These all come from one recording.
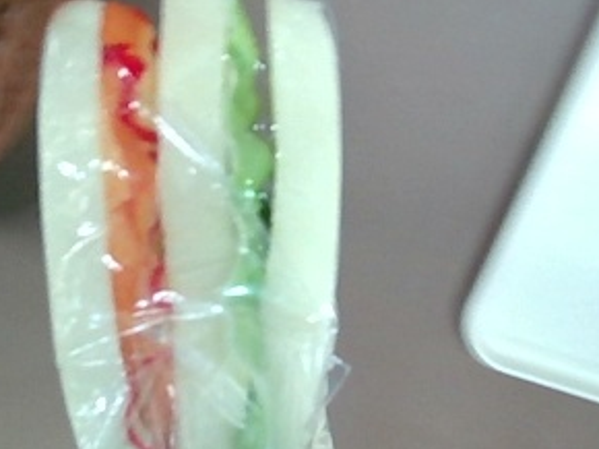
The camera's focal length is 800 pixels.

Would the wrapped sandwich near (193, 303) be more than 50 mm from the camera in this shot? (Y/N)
Y
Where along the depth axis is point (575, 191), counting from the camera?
423 mm
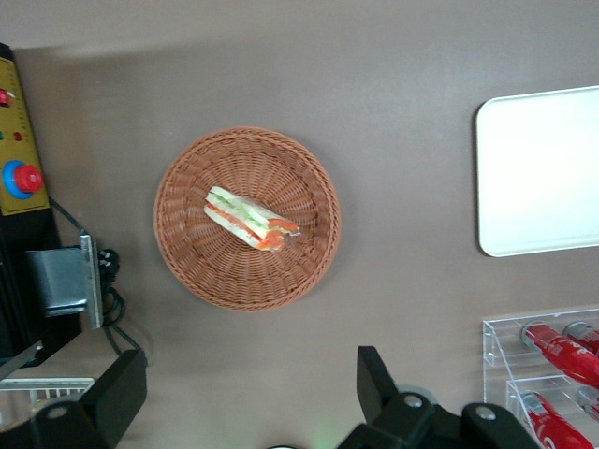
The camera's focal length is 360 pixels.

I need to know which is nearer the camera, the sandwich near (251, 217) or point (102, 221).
the sandwich near (251, 217)
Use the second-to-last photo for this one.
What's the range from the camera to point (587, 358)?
463 mm
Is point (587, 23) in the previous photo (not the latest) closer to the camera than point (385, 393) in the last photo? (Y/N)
N
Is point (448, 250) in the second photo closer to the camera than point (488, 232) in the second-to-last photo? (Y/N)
N
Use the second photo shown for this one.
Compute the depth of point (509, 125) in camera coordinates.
590 mm
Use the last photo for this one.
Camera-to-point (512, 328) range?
659 mm
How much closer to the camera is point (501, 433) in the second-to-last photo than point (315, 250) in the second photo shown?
112 mm
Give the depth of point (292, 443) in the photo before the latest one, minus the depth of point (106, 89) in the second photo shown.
-468 mm
